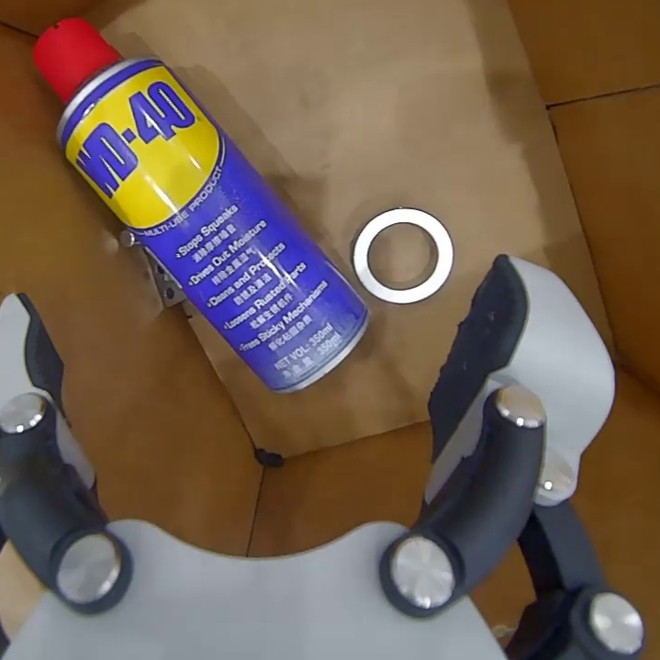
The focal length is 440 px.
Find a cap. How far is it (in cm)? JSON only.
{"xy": [71, 51], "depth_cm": 18.0}
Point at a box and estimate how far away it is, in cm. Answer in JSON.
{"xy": [645, 105], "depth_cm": 13.9}
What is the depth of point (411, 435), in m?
0.254
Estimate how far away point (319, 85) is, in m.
0.221
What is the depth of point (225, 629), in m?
0.051
